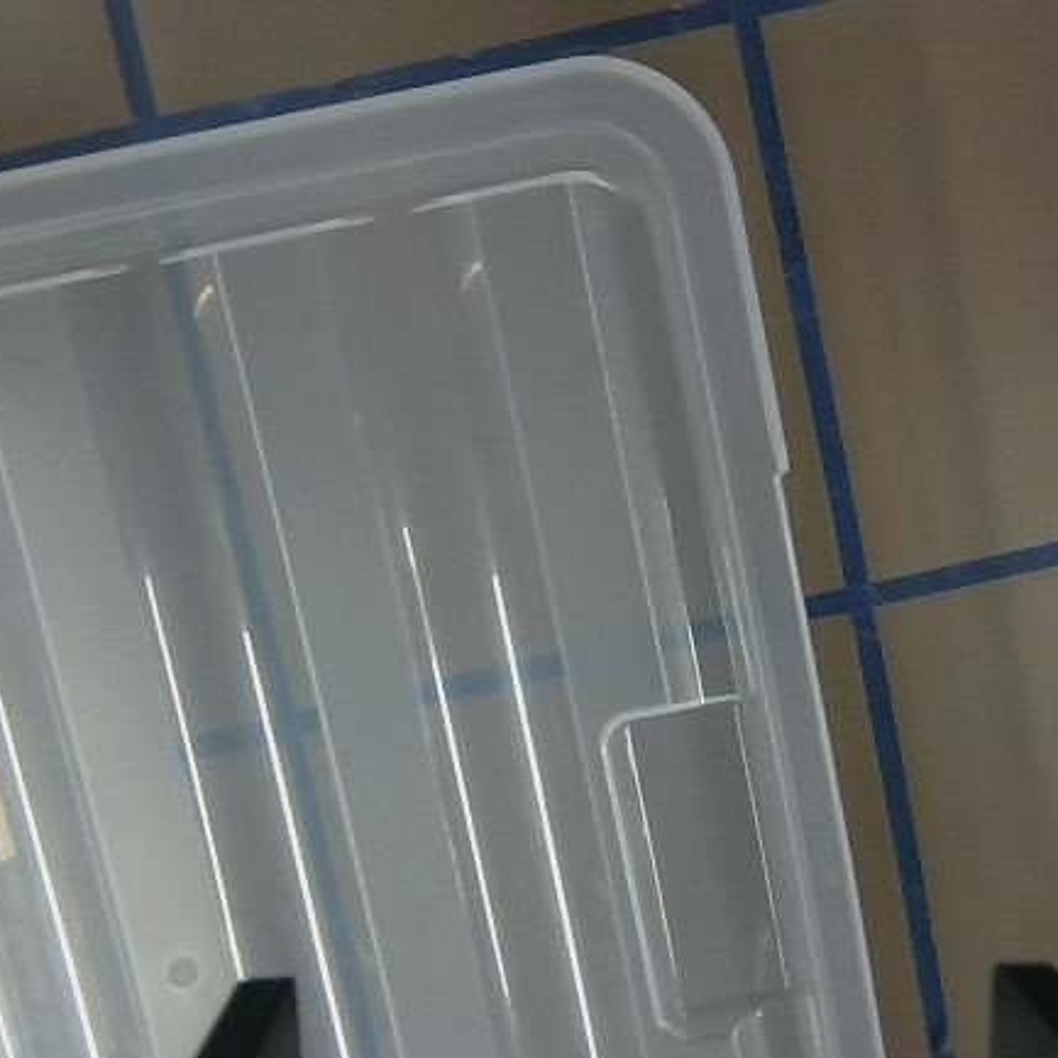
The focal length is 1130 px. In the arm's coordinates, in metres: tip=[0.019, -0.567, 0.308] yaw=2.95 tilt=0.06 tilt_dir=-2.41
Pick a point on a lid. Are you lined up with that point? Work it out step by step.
Lid: at (118, 426)
Spot straight below the gripper: (561, 694)
Error right in the image ≈ -0.157 m
Error up in the image ≈ 0.107 m
Image right, in the arm's axes = (cos(yaw), sin(yaw)) = (cos(2.95), sin(2.95)) = (-0.982, 0.190)
Image up, in the arm's axes = (-sin(yaw), cos(yaw)) = (-0.190, -0.982)
Move = error right × image right + error up × image up = -0.157 × (-0.982, 0.190) + 0.107 × (-0.190, -0.982) = (0.134, -0.135) m
New position = tip + move = (0.019, -0.567) + (0.134, -0.135) = (0.153, -0.702) m
Length of the move = √(0.134² + (-0.135)²) = 0.190 m
Lined up (within 0.02 m)? 0.190 ≥ 0.02, so no
